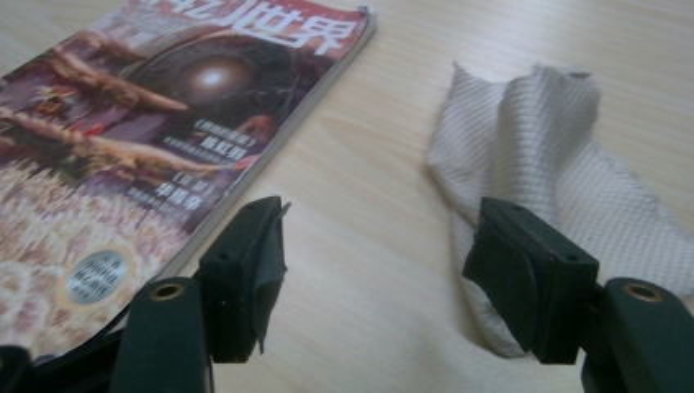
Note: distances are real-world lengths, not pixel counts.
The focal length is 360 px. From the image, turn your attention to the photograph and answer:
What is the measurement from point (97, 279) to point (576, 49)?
307 millimetres

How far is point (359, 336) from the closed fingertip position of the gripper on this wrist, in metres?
0.055

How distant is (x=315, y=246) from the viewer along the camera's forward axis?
0.525 ft

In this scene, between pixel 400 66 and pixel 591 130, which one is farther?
pixel 400 66

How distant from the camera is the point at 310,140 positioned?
19.7 cm

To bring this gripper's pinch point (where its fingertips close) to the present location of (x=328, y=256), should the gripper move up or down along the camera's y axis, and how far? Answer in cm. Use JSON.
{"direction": "down", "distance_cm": 2.0}

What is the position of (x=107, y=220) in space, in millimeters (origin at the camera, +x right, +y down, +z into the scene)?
(-109, 11, 161)

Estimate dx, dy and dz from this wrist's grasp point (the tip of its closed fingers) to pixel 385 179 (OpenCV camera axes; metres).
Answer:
(0.011, -0.015, 0.068)

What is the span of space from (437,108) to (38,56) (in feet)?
0.860

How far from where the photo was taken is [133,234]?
0.514ft

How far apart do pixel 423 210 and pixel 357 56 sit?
125 mm

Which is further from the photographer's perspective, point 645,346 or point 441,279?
point 441,279

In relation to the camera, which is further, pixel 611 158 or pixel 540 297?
pixel 611 158

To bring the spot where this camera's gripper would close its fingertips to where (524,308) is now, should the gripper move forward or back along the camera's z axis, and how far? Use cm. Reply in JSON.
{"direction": "back", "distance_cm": 3.7}

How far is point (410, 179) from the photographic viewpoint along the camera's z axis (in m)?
0.180

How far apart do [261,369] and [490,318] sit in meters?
0.088

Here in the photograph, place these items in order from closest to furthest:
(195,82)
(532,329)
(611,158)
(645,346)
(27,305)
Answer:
(645,346), (532,329), (27,305), (611,158), (195,82)

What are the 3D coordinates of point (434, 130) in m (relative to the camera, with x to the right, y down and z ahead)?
(0.050, -0.037, 0.200)

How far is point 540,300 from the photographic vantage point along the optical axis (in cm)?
7.0

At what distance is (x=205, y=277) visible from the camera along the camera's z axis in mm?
67

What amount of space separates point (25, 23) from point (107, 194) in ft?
0.679

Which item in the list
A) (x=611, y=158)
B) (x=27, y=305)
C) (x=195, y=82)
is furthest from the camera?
(x=195, y=82)

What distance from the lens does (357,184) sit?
179 mm

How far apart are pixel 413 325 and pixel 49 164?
0.638 feet

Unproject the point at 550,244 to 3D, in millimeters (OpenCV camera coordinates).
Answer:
(41, 10, 71)

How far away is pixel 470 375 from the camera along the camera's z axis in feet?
0.427

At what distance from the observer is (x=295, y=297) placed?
14.7 cm
